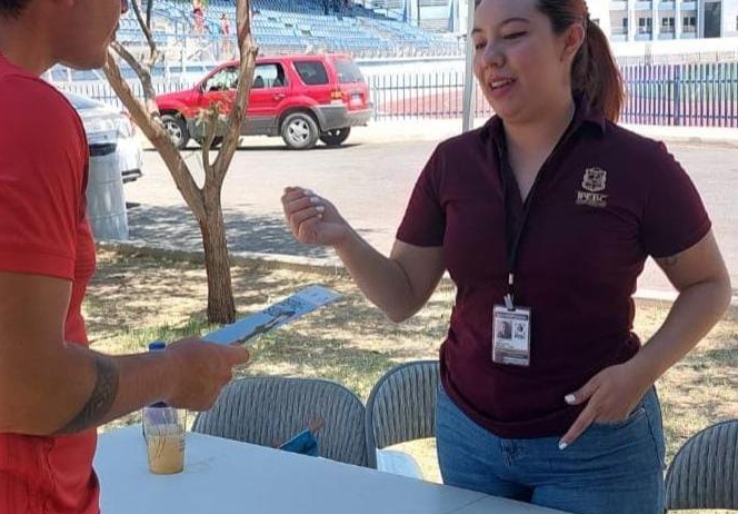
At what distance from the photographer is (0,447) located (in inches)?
46.3

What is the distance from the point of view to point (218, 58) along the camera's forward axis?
39.2 meters

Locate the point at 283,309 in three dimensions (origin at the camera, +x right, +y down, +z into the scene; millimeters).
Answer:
(-138, 85, 1747)

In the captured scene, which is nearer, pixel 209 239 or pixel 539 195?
pixel 539 195

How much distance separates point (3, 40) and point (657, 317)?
19.3 ft

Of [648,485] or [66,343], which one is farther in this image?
[648,485]

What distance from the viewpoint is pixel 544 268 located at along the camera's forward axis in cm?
213

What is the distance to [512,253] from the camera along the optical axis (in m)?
2.16

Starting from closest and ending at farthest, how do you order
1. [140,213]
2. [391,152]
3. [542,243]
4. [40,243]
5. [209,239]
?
[40,243] → [542,243] → [209,239] → [140,213] → [391,152]

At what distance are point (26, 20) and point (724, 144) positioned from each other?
54.2 feet

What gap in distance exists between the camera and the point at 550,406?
6.96 ft

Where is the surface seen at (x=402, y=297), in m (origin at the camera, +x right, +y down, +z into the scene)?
(0.08, 0.09, 2.46)

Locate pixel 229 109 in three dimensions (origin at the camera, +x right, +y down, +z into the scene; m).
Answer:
(-0.93, -0.98, 7.11)

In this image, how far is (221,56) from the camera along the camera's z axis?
39.0 meters

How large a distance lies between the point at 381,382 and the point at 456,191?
1.06 meters

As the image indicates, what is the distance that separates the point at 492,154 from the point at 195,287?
6.07 meters

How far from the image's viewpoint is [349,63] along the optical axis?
61.7 ft

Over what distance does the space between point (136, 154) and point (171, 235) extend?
3.41 metres

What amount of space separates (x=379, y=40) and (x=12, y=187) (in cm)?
4932

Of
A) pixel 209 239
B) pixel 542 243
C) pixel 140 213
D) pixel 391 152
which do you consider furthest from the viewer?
pixel 391 152

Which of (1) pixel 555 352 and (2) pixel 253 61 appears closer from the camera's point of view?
(1) pixel 555 352

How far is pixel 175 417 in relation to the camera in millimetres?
2470

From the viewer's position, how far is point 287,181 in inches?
577
